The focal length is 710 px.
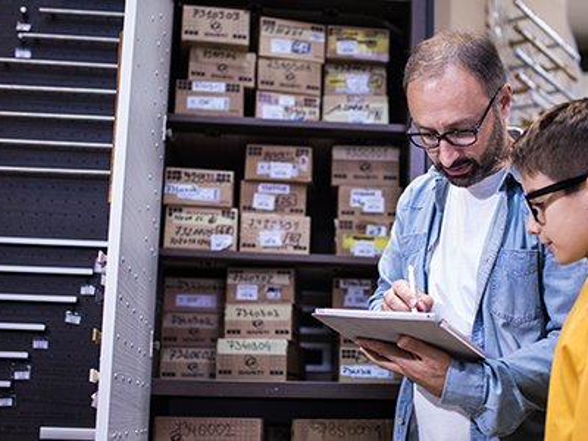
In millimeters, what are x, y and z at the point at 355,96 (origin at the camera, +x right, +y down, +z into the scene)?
(203, -413, 2353)

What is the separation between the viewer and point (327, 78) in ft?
7.83

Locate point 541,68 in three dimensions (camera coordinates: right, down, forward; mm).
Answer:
(1116, -688, 3118)

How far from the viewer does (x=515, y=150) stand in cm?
127

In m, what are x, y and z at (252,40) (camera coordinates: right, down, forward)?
(-0.15, -0.64, 2.57)

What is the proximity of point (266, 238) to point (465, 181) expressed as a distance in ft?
2.72

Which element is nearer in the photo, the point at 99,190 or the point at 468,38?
the point at 468,38

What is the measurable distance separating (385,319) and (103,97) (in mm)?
1672

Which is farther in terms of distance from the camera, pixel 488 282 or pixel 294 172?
pixel 294 172

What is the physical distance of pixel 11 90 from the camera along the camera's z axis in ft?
8.41

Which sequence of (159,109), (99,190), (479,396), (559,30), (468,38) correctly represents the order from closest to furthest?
(479,396) < (468,38) < (159,109) < (99,190) < (559,30)

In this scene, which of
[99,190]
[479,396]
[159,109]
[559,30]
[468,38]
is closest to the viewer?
[479,396]

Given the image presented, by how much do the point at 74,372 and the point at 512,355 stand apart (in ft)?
5.17

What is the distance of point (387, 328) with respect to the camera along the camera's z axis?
1323mm

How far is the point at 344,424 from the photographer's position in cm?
215

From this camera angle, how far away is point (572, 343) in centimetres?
108

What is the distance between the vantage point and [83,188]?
99.4 inches

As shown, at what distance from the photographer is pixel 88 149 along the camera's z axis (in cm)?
254

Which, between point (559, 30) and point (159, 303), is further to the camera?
point (559, 30)

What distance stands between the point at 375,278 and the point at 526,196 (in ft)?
3.99

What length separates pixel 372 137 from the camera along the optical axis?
7.67 feet

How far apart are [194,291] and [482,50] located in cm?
121

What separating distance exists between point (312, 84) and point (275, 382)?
38.0 inches
